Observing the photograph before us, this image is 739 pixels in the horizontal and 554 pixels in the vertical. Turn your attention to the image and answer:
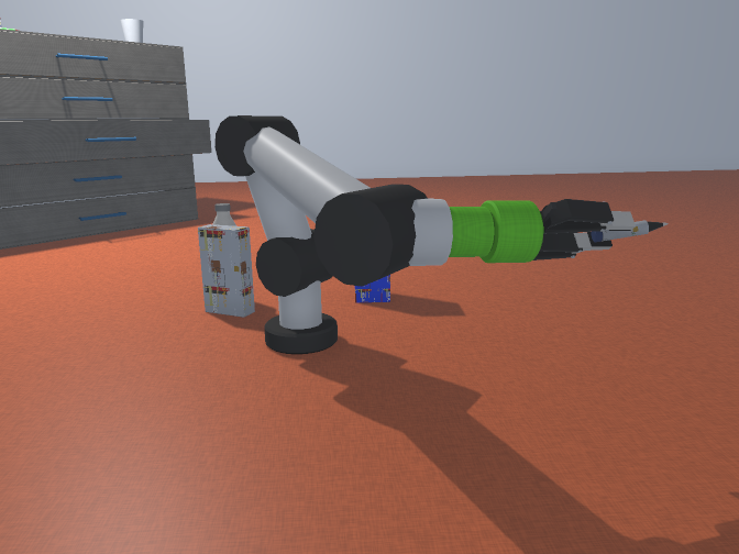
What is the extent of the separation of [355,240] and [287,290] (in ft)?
1.194

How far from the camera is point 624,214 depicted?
0.657 meters

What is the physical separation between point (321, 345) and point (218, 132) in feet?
1.238

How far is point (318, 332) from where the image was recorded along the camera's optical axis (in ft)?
3.060

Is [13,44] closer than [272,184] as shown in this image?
No

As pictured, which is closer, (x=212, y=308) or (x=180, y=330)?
(x=180, y=330)

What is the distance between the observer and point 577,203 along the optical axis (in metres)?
0.623

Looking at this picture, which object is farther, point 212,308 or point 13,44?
point 13,44

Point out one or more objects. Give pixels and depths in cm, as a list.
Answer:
- marker [636,230]: 67.4 cm
- box [227,269]: 110.4 cm

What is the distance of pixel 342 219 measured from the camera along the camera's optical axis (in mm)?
573

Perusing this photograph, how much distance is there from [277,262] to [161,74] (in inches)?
59.35

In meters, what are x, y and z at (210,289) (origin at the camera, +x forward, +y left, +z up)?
(1.132, 0.312, -0.025)

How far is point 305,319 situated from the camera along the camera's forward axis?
94.3 centimetres

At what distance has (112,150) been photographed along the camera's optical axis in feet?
6.128

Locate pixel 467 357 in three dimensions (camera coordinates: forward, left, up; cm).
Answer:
(91.1, -15.4, -12.7)

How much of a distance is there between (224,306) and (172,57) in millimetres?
1379

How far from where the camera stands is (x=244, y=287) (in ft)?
3.635

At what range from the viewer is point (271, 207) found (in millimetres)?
913
